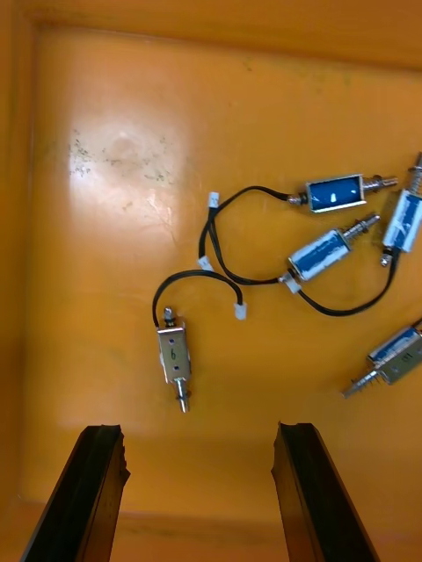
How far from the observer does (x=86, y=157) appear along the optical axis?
7.05 inches

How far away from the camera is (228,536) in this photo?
0.201 m

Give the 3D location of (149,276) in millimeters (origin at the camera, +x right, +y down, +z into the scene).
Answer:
(-29, 2, 188)

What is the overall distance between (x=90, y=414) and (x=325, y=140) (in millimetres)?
200

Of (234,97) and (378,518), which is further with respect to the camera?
(378,518)

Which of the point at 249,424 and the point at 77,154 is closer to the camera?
the point at 77,154

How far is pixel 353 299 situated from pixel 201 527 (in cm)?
16.3

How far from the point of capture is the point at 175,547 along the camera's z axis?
0.627 ft

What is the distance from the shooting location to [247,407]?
7.84 inches

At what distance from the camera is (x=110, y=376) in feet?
0.643

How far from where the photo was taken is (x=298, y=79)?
0.575 feet

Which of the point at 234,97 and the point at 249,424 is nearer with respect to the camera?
the point at 234,97

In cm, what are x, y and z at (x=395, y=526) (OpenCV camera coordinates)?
(11.8, 15.6, 21.0)

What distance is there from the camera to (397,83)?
0.578 ft

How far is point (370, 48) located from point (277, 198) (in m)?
0.085

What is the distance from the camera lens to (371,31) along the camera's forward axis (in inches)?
6.37

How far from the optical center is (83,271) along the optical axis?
18.7cm

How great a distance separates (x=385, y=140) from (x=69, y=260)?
0.589 feet

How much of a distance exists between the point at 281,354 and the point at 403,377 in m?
0.073

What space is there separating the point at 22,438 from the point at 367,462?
20.5cm

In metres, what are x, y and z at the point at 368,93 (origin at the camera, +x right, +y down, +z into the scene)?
(0.086, -0.093, 0.176)
